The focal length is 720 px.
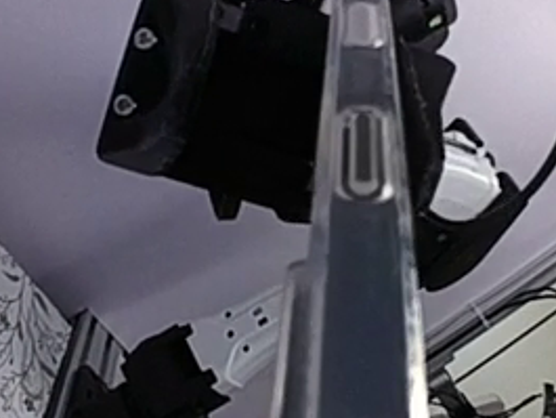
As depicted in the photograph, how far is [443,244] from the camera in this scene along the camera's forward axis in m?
0.563

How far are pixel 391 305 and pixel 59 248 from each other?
0.770 m

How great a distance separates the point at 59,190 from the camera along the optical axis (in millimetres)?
773

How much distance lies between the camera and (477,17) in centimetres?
77.1

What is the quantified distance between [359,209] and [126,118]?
14.7cm

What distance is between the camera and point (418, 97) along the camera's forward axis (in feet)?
0.659

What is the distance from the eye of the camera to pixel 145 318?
2.723 ft

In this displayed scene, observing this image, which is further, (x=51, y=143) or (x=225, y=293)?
(x=225, y=293)

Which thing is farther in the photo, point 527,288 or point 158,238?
point 527,288

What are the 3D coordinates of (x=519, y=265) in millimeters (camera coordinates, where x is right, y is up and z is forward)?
(306, -73, 873)

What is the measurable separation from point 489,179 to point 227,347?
0.848 feet

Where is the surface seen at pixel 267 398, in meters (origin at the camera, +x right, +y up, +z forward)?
(-0.015, -0.241, 0.896)

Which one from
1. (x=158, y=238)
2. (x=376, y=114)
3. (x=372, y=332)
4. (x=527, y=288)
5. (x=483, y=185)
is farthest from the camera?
(x=527, y=288)

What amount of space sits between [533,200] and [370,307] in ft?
2.755

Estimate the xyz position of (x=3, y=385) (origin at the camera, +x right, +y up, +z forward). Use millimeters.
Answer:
(-239, -152, 578)

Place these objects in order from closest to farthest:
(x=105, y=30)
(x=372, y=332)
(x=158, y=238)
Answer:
(x=372, y=332) → (x=105, y=30) → (x=158, y=238)

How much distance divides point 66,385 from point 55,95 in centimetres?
30.1

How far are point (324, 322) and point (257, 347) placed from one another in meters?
0.547

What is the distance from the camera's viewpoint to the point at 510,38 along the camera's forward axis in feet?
2.568

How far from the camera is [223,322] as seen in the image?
2.005ft

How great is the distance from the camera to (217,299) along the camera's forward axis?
32.87 inches

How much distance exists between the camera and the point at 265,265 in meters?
0.827
